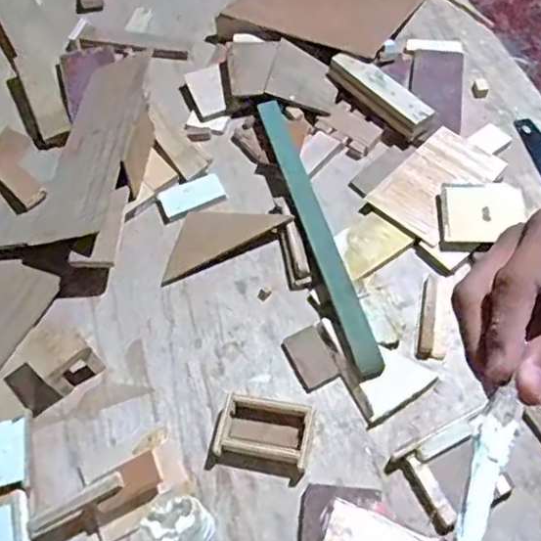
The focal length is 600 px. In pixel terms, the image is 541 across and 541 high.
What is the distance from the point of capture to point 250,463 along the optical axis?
0.777 meters

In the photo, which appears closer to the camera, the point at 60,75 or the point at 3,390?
the point at 3,390

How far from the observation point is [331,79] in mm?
1059

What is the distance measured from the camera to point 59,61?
1.124 m

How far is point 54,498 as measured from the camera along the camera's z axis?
31.10 inches

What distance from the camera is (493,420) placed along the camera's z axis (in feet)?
0.798

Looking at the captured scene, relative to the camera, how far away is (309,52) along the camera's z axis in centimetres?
109.4

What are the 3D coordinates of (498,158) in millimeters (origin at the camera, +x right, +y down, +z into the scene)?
(374, -183, 957)

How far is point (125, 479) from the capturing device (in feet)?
2.459

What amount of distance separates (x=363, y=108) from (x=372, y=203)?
0.203m

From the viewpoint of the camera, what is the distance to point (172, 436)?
812mm

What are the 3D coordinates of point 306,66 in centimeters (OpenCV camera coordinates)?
(6.5, -37.0, 106.8)

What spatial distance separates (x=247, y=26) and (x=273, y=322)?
0.604 metres

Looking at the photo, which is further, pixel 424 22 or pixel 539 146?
pixel 424 22

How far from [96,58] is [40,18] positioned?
0.199m

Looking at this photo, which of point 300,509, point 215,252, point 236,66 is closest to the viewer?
point 300,509

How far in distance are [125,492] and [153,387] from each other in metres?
0.145

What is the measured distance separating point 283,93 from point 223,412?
1.820 feet

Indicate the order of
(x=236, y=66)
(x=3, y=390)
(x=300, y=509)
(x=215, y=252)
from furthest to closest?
(x=236, y=66), (x=215, y=252), (x=3, y=390), (x=300, y=509)

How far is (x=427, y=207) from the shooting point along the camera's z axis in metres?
0.922

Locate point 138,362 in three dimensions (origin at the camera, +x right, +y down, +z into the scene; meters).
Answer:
(-0.183, 0.128, 0.868)

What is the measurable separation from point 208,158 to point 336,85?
265mm

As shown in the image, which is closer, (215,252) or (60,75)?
(215,252)
